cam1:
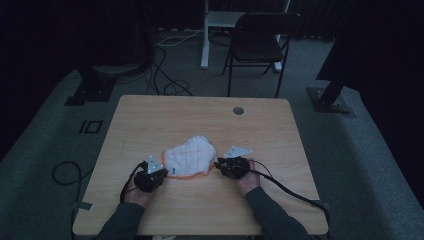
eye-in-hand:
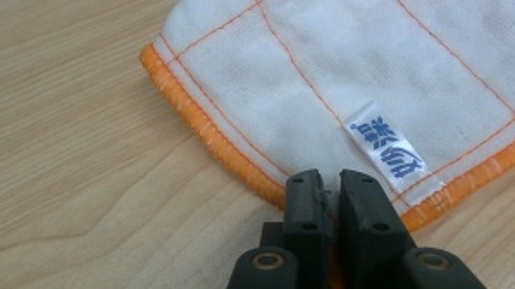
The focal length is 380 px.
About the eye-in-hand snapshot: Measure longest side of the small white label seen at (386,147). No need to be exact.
3 cm

